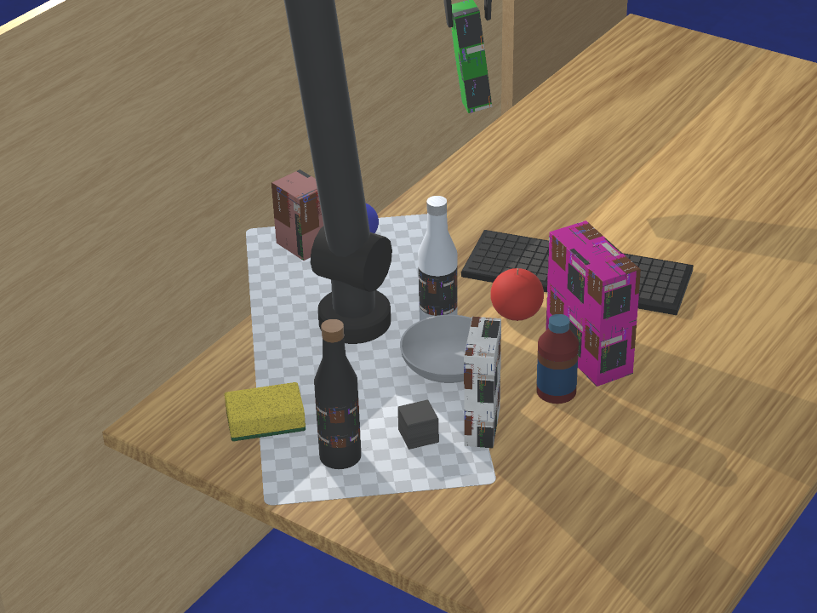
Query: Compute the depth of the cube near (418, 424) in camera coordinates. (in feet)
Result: 7.6ft
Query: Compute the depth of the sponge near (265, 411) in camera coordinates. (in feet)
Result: 7.7ft
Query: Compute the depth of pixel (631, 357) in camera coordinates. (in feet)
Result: 8.0ft
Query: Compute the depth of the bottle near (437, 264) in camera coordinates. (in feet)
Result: 8.1ft
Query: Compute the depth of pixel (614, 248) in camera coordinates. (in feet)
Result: 7.9ft
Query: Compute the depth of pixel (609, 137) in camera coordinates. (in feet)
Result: 10.0ft
